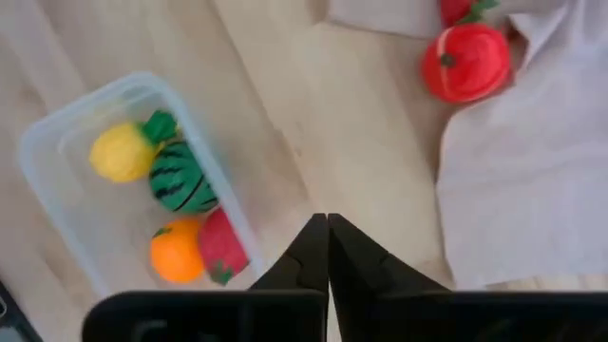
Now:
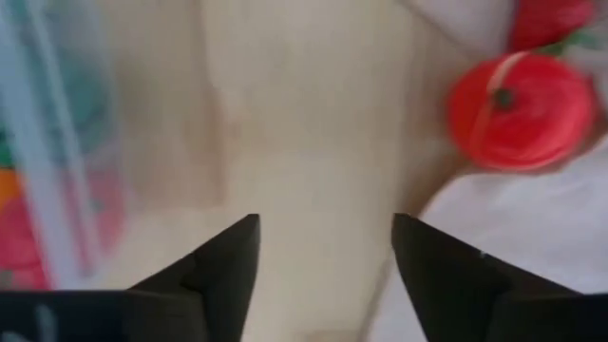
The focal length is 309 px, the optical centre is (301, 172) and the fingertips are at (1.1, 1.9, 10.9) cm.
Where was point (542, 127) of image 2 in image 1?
[478, 65]
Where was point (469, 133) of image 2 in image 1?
[440, 86]
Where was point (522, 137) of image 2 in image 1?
[470, 75]
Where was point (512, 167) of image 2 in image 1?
[477, 95]
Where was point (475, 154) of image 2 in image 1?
[452, 97]
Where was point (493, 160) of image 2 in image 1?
[464, 96]
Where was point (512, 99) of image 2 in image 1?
[453, 56]
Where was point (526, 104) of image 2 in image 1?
[463, 56]
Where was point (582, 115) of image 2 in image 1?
[498, 48]
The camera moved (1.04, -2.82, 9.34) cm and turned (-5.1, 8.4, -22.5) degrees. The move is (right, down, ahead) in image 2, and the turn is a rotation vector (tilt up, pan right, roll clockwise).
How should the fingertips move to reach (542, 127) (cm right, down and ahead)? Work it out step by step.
Same point in image 1: (478, 65)
Lens distortion: small
With the camera's turn undone = (478, 65) rotated by (5.1, -8.4, 22.5) degrees = (457, 108)
Shift in x = 457 - 542 = -85 px
Pixels from centre = 457 - 301 = 156 px
Depth = (focal length * move right - pixels from centre * move ahead) / shift = (309 * 1.04 - 156 * 9.34) / (-85) = (321.36 - 1457.04) / (-85) = -1135.68 / (-85) = 13.4 cm
Right of the camera ~ 10.6 cm
Down from the camera ~ -2.0 cm
From the fingertips = (right, down, depth) - fingertips = (10.6, -2.0, 13.4) - (1.1, 1.9, 10.9) = (9.5, -3.9, 2.5) cm
Is that point where the fingertips would close? no
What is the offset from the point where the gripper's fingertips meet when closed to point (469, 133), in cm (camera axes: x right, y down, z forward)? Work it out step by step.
Same point in image 1: (440, 86)
Lens distortion: small
With the camera's turn undone = (440, 86) rotated by (5.1, -8.4, 22.5) degrees = (418, 112)
Shift in x = 418 - 469 = -51 px
Pixels from centre = 418 - 301 = 117 px
Depth = (focal length * move right - pixels from centre * move ahead) / shift = (309 * 1.04 - 117 * 9.34) / (-51) = (321.36 - 1092.78) / (-51) = -771.42 / (-51) = 15.1 cm
Right of the camera = (x - centre x) * depth / focal length = (469 - 301) * 15.1 / 309 = 8.2 cm
Down from the camera = (y - centre y) * depth / focal length = (133 - 172) * 15.1 / 309 = -1.9 cm
From the fingertips = (right, down, depth) - fingertips = (8.2, -1.9, 15.1) - (1.1, 1.9, 10.9) = (7.1, -3.8, 4.2) cm
Is that point where the fingertips would close? no
